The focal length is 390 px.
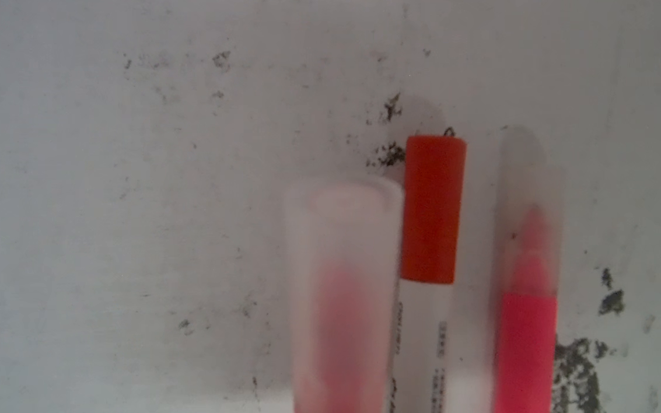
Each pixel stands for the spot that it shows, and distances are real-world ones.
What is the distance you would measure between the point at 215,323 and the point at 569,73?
133 mm

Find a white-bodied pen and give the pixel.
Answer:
(428, 385)

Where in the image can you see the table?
[19, 203]

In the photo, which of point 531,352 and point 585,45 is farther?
point 585,45

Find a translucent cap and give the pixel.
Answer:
[343,275]

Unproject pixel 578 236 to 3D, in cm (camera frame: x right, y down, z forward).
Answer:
(8.1, 1.0, 12.6)

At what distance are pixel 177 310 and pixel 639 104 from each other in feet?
0.520

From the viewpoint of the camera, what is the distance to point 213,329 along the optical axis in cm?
11.4

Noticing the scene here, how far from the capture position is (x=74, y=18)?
0.115 m

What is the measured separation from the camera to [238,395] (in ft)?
0.373

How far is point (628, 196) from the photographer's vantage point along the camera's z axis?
129 millimetres

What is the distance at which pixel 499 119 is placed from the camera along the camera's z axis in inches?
4.95

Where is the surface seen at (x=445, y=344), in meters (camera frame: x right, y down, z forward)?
(0.032, 0.036, 0.106)

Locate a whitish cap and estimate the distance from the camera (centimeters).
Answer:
(531, 203), 12.1 centimeters

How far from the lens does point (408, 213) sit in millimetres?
111

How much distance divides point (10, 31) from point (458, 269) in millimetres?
143

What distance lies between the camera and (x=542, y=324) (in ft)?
0.358

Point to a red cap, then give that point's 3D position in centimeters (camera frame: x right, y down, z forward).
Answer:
(434, 209), at (2.9, 0.1, 10.8)

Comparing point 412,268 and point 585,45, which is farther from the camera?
point 585,45

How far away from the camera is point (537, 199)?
0.400 ft

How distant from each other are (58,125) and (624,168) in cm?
17.3
